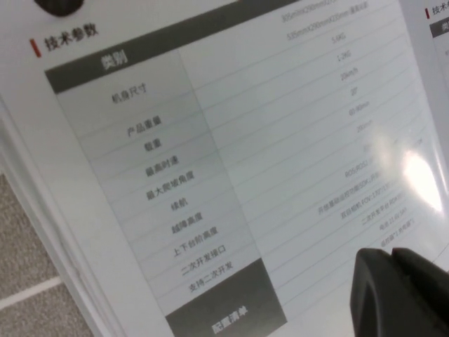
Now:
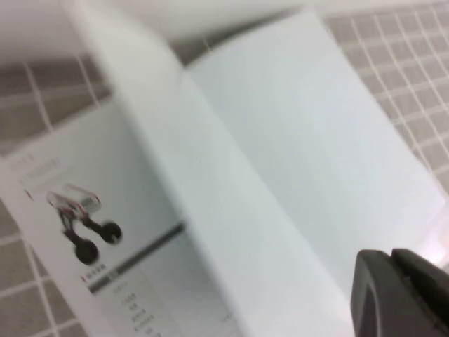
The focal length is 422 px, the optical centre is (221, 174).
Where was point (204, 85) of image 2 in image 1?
out of view
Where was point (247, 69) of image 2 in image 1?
out of view
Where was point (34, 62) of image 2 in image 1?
out of view
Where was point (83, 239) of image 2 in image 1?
out of view
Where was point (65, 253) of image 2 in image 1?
out of view
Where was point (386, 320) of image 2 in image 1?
on the gripper
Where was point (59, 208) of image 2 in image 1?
out of view
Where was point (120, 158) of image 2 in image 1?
out of view
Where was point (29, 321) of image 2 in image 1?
out of view
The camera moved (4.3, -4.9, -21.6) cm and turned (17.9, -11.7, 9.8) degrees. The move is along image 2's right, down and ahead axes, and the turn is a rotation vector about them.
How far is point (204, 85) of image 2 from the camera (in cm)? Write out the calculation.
Same point in image 1: out of view, so can't triangulate
Depth by eye ≈ 47.4 cm
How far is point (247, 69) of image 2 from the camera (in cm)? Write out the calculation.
Same point in image 1: out of view, so can't triangulate
Depth by eye ≈ 49.4 cm
